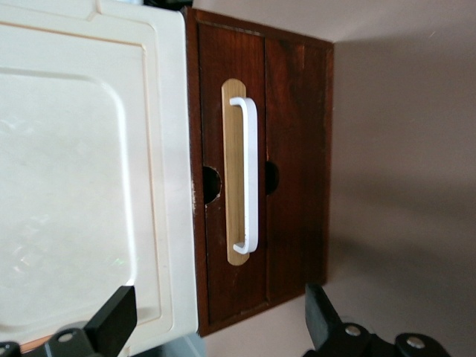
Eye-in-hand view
How far away does the pale wood strip sit from the point where this was shot? No need to be exact. Write numbers in words. Don't guess: give 'n/a' if it isn't shown. Thirty-two centimetres.
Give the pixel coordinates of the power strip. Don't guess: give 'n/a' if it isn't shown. n/a
